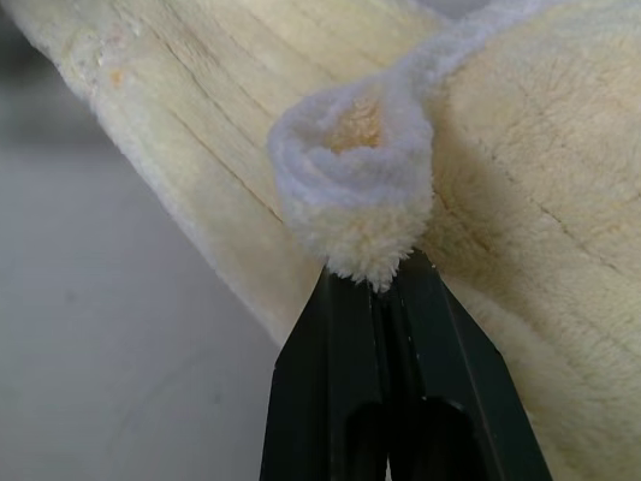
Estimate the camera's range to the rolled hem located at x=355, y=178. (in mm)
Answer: About 74 millimetres
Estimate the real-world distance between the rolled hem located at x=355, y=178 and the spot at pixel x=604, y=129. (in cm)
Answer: About 5.1 centimetres
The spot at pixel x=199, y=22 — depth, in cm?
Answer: About 14.7 centimetres
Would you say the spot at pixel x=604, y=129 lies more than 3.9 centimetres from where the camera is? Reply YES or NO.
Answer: YES
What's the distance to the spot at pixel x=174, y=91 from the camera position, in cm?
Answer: About 13.5 centimetres
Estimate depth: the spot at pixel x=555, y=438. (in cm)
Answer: About 7.7 centimetres
